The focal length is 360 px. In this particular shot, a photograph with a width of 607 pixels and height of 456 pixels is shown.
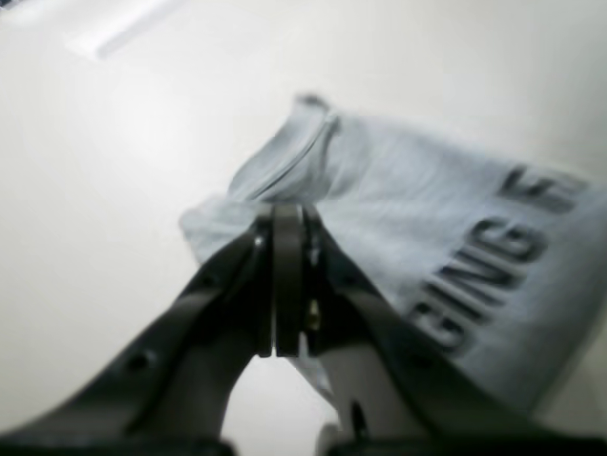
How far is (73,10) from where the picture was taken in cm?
43.8

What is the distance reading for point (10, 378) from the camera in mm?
216

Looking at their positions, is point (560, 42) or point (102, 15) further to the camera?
point (102, 15)

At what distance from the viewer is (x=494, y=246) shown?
22.5 centimetres

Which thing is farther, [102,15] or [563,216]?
[102,15]

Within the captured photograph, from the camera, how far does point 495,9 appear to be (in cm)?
32.7

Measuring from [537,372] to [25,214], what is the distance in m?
0.38

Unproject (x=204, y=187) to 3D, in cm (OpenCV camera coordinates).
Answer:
(-7.8, -3.2, 27.5)

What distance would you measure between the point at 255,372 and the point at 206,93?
0.25m

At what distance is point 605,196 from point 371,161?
0.14 metres

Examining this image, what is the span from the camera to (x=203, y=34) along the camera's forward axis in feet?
1.22

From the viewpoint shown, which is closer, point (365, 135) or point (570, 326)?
point (570, 326)

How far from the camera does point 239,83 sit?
0.33 m

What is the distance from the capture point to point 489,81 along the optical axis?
0.28 metres

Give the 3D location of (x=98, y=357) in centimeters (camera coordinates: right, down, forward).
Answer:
(-13.0, 8.3, 21.8)

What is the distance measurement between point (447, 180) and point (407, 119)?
0.196 ft

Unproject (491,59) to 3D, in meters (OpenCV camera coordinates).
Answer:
(0.151, -0.136, 0.296)

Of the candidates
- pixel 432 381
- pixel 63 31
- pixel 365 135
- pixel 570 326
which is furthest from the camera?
pixel 63 31

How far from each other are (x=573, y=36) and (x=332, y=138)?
0.711 ft

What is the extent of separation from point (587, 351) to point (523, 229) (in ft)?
0.24

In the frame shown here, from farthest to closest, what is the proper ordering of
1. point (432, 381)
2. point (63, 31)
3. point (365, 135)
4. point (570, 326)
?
point (63, 31), point (365, 135), point (570, 326), point (432, 381)

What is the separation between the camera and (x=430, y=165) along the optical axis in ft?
0.85

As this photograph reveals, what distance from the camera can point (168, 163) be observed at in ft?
0.96
